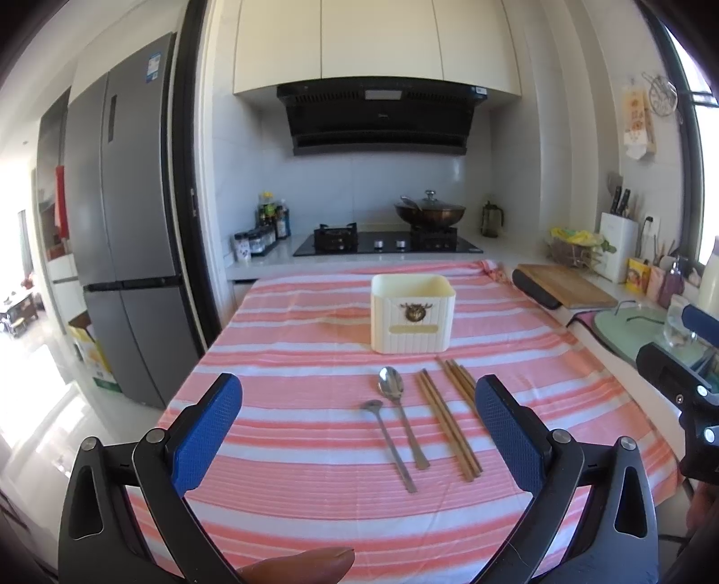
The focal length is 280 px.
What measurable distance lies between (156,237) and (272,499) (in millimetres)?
999

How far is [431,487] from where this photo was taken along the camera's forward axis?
270 millimetres

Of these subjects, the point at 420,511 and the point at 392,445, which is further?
the point at 392,445

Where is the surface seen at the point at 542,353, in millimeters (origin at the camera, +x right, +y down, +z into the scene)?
(395, 120, 488)

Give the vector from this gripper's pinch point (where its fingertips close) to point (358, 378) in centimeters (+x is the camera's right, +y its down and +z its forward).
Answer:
(0.2, 10.9, 34.6)

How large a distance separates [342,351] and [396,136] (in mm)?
1101

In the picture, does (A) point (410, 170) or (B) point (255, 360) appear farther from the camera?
(A) point (410, 170)

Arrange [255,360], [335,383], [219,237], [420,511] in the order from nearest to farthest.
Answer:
[420,511]
[335,383]
[255,360]
[219,237]

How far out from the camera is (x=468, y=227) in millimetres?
1450

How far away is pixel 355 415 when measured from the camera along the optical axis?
1.292 ft

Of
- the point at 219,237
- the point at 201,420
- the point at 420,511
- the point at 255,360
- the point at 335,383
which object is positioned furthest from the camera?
the point at 219,237

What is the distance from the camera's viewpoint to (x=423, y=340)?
0.524m

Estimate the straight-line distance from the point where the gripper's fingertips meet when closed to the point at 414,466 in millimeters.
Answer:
260

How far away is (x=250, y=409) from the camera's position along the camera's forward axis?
40.2 centimetres

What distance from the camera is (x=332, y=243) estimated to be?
1.147 metres

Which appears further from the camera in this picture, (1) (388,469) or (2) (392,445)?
(2) (392,445)

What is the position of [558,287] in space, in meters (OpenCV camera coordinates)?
(0.556, -0.026, 0.619)

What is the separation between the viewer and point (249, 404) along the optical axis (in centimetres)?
41.2

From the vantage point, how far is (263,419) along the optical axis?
38.3cm

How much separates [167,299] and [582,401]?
1.319 metres

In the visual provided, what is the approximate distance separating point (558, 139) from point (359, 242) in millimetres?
1018

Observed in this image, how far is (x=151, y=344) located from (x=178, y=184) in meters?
0.762

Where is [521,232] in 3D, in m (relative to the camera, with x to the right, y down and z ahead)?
(0.754, -0.299, 1.087)

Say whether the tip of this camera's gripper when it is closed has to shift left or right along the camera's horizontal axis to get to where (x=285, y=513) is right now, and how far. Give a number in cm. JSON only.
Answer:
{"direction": "left", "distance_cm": 8.3}

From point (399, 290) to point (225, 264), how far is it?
27.10 inches

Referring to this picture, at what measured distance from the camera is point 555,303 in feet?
1.933

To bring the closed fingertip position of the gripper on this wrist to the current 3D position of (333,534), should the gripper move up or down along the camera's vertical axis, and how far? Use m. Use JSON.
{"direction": "down", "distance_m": 0.222}
